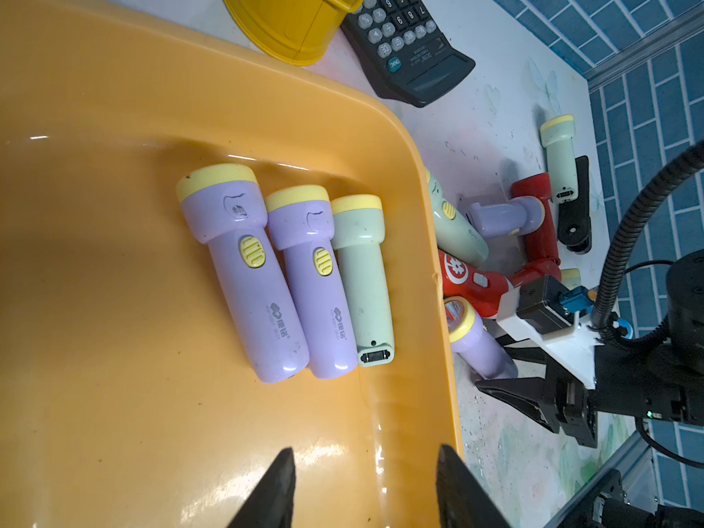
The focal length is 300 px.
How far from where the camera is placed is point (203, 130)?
0.654 ft

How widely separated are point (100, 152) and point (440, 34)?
330 mm

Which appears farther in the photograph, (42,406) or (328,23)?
(328,23)

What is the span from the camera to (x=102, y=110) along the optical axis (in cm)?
17.1

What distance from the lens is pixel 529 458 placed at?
35.9 cm

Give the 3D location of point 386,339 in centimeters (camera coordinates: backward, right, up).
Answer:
(-21.9, 2.6, -5.4)

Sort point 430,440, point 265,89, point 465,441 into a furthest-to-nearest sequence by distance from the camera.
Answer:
point 465,441 > point 430,440 > point 265,89

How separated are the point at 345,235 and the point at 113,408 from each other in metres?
0.166

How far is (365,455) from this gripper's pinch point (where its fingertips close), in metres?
0.169

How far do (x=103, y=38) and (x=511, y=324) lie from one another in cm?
28.1

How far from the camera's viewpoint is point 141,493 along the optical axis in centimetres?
16.1

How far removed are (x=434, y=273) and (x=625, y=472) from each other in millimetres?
644

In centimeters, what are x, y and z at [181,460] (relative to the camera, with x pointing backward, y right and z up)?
(-17.3, -10.0, -10.8)

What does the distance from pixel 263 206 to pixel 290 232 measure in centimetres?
2.2

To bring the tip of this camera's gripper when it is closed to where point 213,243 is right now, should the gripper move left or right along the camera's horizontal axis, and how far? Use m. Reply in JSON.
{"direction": "left", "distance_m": 0.084}

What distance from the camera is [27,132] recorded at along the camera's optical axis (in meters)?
0.163

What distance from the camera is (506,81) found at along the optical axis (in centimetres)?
45.3

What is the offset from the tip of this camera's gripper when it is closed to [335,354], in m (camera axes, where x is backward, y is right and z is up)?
(-0.102, -0.015, -0.001)

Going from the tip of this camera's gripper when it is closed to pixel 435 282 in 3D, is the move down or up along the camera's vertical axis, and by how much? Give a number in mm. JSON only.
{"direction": "up", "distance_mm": 43}

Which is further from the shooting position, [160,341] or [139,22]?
[160,341]

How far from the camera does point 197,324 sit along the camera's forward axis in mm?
190

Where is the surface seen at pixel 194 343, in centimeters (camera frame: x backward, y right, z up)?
(-18.7, -9.8, -4.7)

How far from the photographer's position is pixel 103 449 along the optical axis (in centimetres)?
15.7

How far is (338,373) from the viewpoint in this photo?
0.644 feet

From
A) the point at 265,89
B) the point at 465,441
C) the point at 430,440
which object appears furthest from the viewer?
the point at 465,441

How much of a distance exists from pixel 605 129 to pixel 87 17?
893 mm

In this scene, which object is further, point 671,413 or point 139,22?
point 671,413
